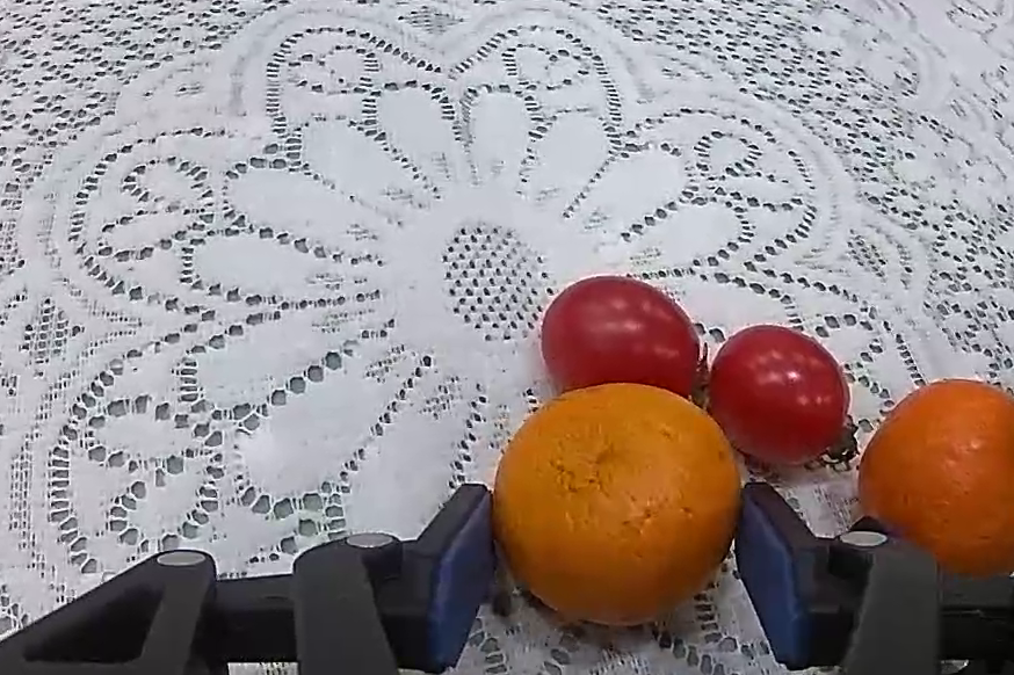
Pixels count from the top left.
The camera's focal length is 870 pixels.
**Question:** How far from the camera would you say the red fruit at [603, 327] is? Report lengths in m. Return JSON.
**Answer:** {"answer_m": 0.181}

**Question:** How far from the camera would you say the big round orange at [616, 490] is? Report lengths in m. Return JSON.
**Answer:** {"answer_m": 0.137}

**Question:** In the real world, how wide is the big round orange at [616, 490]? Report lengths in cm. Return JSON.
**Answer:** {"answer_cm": 4.1}

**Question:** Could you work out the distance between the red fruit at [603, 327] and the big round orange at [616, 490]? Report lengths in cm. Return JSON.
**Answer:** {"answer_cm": 5.0}

